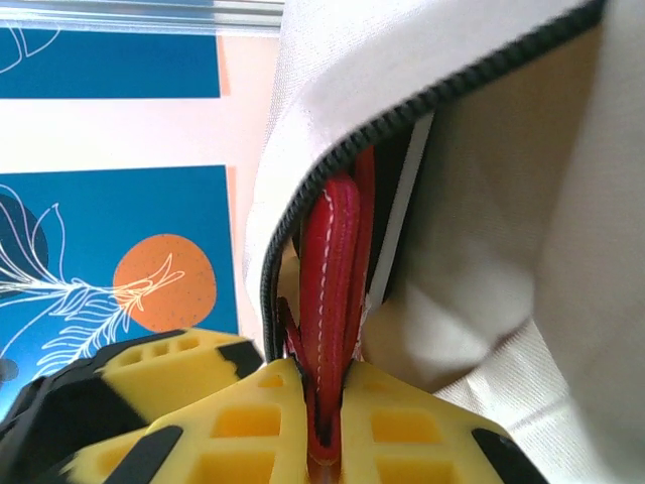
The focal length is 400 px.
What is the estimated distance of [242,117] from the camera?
642 mm

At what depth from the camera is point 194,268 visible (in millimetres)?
649

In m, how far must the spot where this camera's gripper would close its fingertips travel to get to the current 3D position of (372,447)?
0.036

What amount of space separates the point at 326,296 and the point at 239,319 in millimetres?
624

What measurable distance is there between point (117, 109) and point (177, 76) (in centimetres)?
10.6

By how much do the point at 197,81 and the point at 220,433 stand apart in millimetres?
649

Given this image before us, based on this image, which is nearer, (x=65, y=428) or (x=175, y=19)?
(x=65, y=428)

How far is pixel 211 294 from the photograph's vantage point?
659 mm

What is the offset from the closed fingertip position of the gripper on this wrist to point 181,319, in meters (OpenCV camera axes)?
(-0.230, 0.094, 0.558)

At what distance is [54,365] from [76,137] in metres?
0.356

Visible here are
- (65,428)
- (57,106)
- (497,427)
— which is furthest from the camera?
(57,106)

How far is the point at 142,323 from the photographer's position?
25.17 inches

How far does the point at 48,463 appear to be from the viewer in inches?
5.41

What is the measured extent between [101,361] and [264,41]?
0.598 m

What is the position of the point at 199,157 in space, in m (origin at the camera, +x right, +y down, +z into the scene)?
(-0.195, -0.135, 0.635)

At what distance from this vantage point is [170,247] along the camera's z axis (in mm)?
639

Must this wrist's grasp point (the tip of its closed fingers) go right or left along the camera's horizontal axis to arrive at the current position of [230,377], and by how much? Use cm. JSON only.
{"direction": "left", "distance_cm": 4.1}

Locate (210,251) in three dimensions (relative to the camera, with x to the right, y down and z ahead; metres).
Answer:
(-0.182, 0.016, 0.652)

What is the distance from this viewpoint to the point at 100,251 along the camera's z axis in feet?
2.023

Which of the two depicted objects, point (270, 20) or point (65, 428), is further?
point (270, 20)

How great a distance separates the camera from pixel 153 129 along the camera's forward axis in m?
0.617

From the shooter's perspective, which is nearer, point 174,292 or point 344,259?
point 344,259

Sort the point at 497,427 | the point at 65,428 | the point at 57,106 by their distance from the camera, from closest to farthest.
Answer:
the point at 497,427 → the point at 65,428 → the point at 57,106

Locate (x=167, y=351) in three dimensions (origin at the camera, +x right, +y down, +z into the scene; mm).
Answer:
(-67, 48, 174)

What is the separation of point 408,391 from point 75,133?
675mm

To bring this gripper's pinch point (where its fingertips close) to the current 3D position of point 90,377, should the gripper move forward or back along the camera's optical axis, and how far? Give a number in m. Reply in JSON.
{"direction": "forward", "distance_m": 0.063}

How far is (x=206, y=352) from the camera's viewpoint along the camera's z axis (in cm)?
16.8
